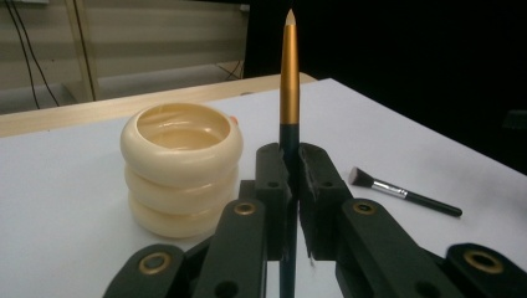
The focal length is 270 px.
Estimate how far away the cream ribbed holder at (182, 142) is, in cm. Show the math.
True size ≈ 12.6 cm
Edges: (181, 103), (181, 237)
Apparent size = 237 − 103 = 134 px
Distance from the camera = focal length × true size ÷ apparent size = 270 × 12.6 ÷ 134 = 25.4 cm
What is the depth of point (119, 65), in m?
1.391
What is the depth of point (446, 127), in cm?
94.5
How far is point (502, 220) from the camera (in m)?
0.361
